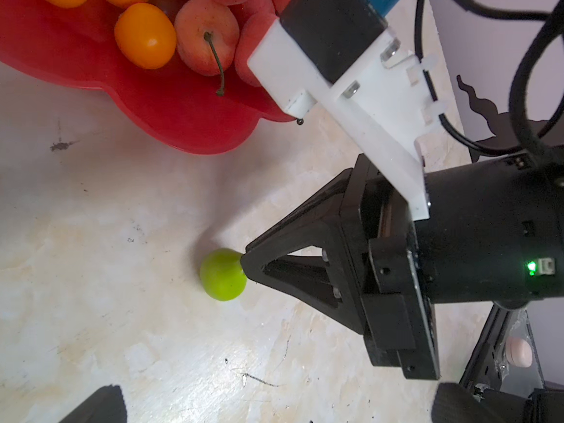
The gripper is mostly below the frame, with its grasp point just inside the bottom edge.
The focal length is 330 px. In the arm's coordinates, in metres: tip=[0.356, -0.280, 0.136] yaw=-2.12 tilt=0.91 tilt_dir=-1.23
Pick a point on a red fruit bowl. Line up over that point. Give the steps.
Red fruit bowl: at (58, 44)
Where the gripper would land: (136, 348)
Offset right in the picture ~ -0.056 m
Offset up in the picture ~ 0.138 m
Picture right, in the arm's axes = (cos(yaw), sin(yaw)) = (cos(-2.12), sin(-2.12)) = (-0.522, -0.853)
Picture up, in the arm's axes = (-sin(yaw), cos(yaw)) = (0.853, -0.522)
Move = offset right * picture right + offset up * picture up = -0.056 * (-0.522, -0.853) + 0.138 * (0.853, -0.522) = (0.147, -0.024) m
New position = tip + move = (0.356, -0.280) + (0.147, -0.024) = (0.503, -0.304) m
Distance to move = sqrt(0.147**2 + (-0.024)**2) = 0.149 m
Lined up to begin with (within 0.02 m)? 0.149 >= 0.02, so no
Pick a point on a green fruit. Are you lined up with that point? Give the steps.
Green fruit: at (224, 278)
Where the gripper would land: (136, 348)
Offset right in the picture ~ 0.043 m
Offset up in the picture ~ 0.038 m
Picture right, in the arm's axes = (cos(yaw), sin(yaw)) = (cos(-2.12), sin(-2.12)) = (-0.522, -0.853)
Picture up, in the arm's axes = (-sin(yaw), cos(yaw)) = (0.853, -0.522)
Move = offset right * picture right + offset up * picture up = 0.043 * (-0.522, -0.853) + 0.038 * (0.853, -0.522) = (0.010, -0.057) m
New position = tip + move = (0.356, -0.280) + (0.010, -0.057) = (0.366, -0.337) m
Distance to move = sqrt(0.010**2 + (-0.057)**2) = 0.058 m
Lined up (within 0.02 m)? 0.058 >= 0.02, so no
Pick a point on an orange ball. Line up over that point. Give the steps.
Orange ball: at (146, 36)
Where the gripper would land: (136, 348)
Offset right in the picture ~ -0.018 m (measured parallel to the ground, though from here the point appears right of the landing spot)
Offset up in the picture ~ 0.159 m
Picture right, in the arm's axes = (cos(yaw), sin(yaw)) = (cos(-2.12), sin(-2.12)) = (-0.522, -0.853)
Picture up, in the arm's axes = (-sin(yaw), cos(yaw)) = (0.853, -0.522)
Move = offset right * picture right + offset up * picture up = -0.018 * (-0.522, -0.853) + 0.159 * (0.853, -0.522) = (0.145, -0.068) m
New position = tip + move = (0.356, -0.280) + (0.145, -0.068) = (0.501, -0.348) m
Distance to move = sqrt(0.145**2 + (-0.068)**2) = 0.160 m
Lined up to begin with (within 0.02 m)? 0.160 >= 0.02, so no
